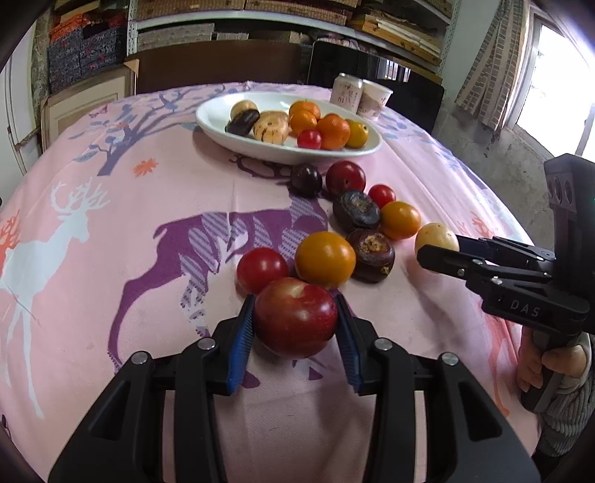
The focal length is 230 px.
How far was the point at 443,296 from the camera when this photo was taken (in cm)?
16.0

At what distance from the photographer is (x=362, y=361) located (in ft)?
0.224

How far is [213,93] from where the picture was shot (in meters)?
0.399

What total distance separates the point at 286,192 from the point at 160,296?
14.1 centimetres

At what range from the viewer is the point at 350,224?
17.6 centimetres

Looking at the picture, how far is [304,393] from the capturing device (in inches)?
4.11

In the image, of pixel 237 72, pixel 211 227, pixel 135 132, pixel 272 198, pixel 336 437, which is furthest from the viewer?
pixel 237 72

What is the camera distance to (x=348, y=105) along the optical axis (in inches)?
16.24

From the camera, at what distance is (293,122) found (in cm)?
26.3

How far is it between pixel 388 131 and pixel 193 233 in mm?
432

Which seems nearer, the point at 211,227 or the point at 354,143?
the point at 211,227

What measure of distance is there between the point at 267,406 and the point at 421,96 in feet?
5.417

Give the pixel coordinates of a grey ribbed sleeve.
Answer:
(565,420)

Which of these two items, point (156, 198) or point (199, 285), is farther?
point (156, 198)

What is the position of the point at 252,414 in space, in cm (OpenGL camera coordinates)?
(-2.1, -8.7, -9.3)

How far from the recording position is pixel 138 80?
68.9 cm

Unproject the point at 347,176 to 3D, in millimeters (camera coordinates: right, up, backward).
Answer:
(48, 62, -196)

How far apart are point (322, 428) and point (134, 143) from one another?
0.365m
